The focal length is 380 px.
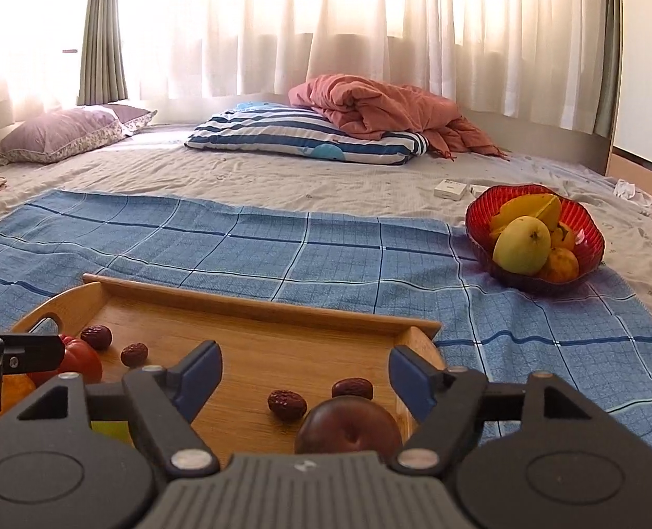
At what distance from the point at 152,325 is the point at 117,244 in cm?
20.4

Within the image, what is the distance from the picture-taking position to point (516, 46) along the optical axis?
1274 mm

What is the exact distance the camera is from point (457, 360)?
330 millimetres

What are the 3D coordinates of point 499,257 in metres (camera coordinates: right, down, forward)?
(0.225, -0.007, 0.469)

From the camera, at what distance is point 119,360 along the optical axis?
0.29 metres

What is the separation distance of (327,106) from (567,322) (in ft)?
2.95

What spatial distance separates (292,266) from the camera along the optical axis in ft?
1.54

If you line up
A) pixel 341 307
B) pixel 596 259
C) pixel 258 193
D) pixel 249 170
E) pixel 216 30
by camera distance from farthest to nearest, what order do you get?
pixel 216 30
pixel 249 170
pixel 258 193
pixel 596 259
pixel 341 307

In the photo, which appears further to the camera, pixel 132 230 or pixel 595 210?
pixel 595 210

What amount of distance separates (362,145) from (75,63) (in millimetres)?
1347

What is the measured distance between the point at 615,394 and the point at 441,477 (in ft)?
1.14

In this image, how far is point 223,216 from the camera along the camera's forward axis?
58.6 cm

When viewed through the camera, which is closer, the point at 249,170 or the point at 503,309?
the point at 503,309

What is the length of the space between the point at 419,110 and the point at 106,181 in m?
0.93

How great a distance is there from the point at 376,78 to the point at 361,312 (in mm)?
1320

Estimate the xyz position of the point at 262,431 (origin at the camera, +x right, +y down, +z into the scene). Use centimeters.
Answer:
(-4.2, 11.6, 24.9)

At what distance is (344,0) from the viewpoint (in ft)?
4.25

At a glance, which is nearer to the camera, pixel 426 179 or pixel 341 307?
pixel 341 307

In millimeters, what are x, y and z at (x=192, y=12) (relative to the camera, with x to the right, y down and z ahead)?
(-558, -1073, 1331)

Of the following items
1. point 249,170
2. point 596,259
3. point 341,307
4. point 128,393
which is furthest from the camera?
point 249,170

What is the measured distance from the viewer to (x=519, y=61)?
1301 millimetres

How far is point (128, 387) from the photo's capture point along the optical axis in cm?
7.7

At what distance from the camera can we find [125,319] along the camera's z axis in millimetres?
342
